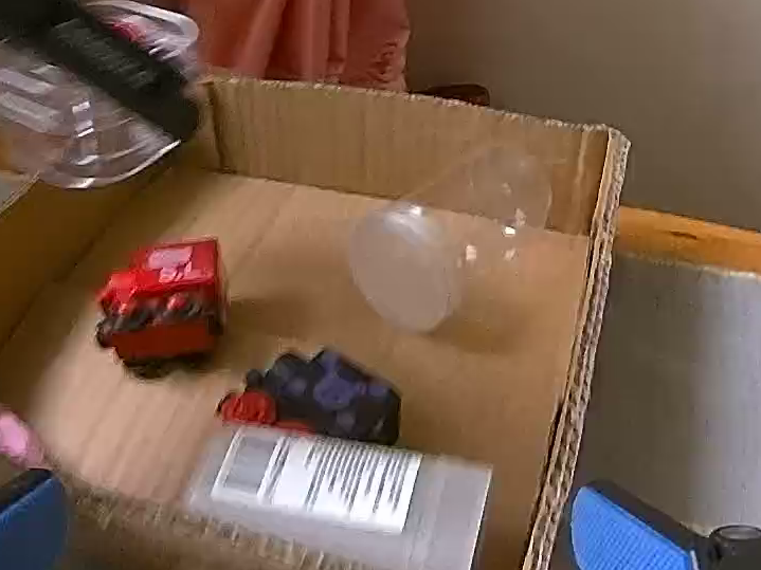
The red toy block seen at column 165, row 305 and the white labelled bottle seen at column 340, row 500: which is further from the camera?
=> It's the red toy block.
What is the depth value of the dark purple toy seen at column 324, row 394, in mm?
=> I'd estimate 274 mm.
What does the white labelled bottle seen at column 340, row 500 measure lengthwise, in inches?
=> around 3.2 in
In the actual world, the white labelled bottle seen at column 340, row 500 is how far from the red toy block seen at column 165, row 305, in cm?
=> That's roughly 13.9 cm.
